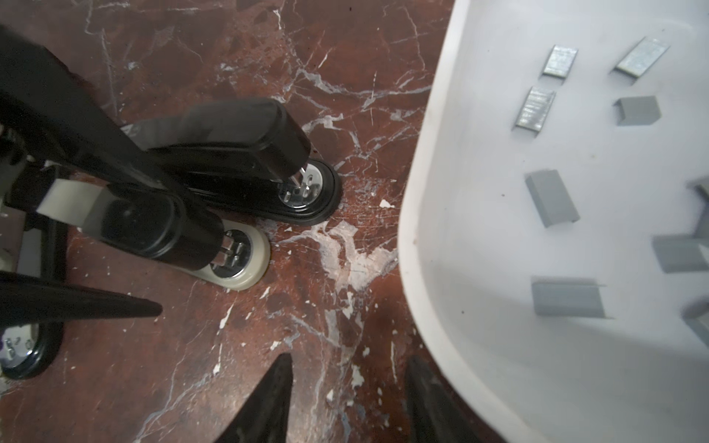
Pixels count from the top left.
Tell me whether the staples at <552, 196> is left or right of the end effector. right
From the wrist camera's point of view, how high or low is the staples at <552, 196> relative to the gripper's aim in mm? up by 42 mm
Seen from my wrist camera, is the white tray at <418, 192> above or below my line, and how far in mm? up by 61 mm
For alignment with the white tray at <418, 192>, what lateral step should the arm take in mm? right by 23 mm
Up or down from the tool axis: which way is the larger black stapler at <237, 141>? up
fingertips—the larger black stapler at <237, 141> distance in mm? 93 mm
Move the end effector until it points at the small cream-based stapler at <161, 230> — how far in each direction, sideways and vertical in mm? left by 71 mm / up by 41 mm
